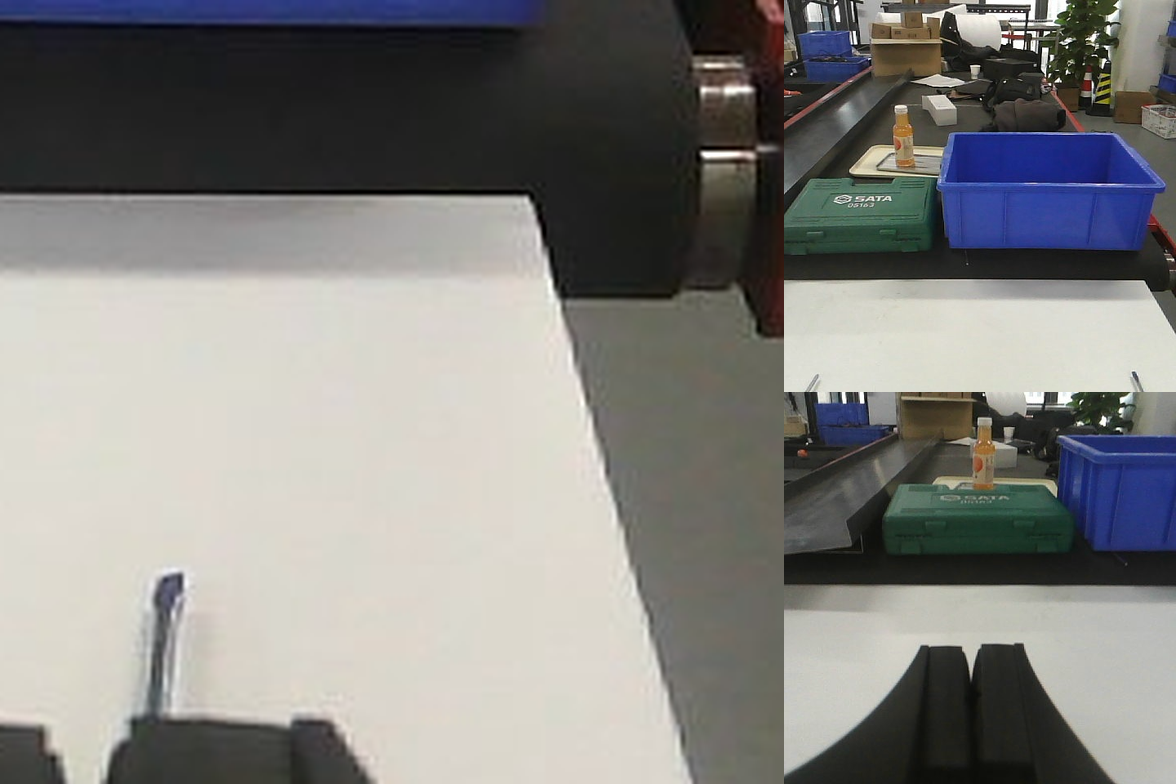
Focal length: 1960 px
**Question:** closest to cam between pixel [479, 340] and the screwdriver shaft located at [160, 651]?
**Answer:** The screwdriver shaft located at [160, 651].

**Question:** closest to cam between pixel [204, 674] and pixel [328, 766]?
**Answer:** Pixel [328, 766].

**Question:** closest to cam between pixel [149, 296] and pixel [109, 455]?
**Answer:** Pixel [109, 455].

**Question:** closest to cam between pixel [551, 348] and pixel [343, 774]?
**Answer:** Pixel [343, 774].

